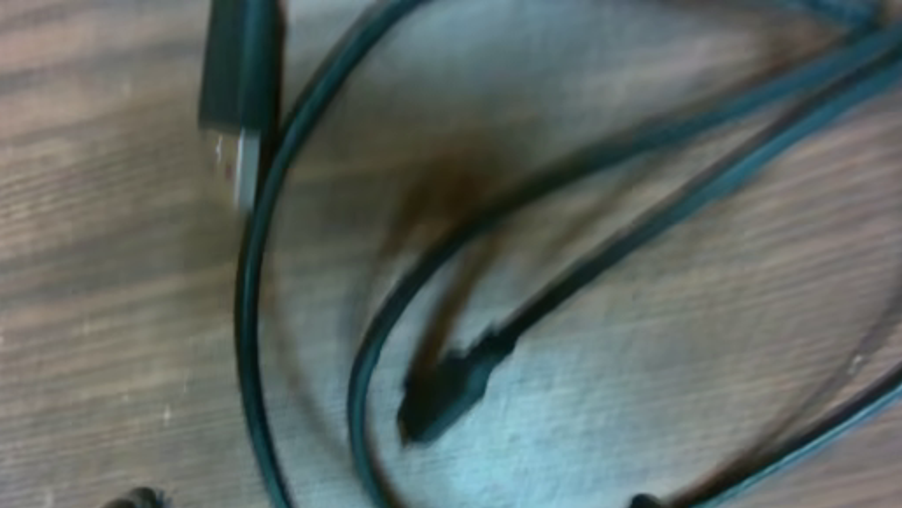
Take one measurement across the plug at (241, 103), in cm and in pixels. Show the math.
Real size: about 1.6 cm
Edges: (199, 100), (279, 107)
Apparent size = sqrt((279 - 199)^2 + (107 - 100)^2) = 80 px
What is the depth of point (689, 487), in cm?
14.2
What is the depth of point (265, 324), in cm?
12.6
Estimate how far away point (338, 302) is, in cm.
12.4
